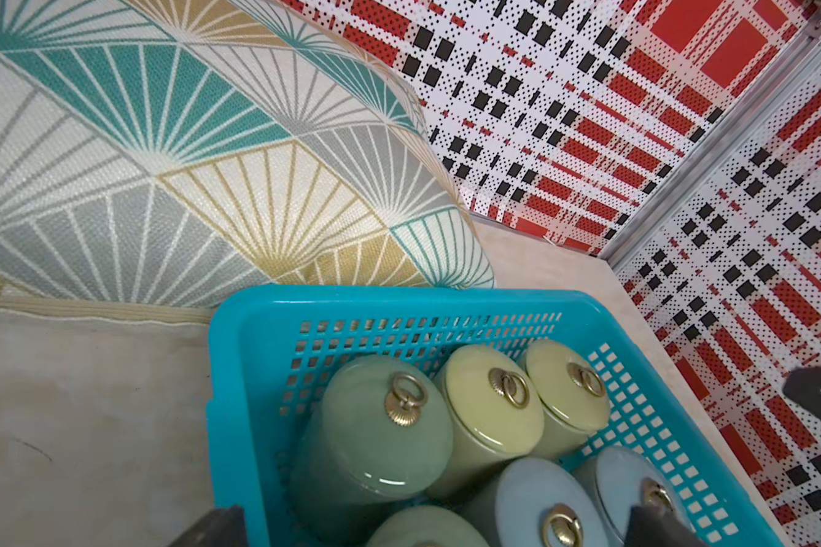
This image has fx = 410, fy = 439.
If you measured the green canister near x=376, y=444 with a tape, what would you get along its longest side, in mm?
about 110 mm
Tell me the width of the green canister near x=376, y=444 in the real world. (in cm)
about 6 cm
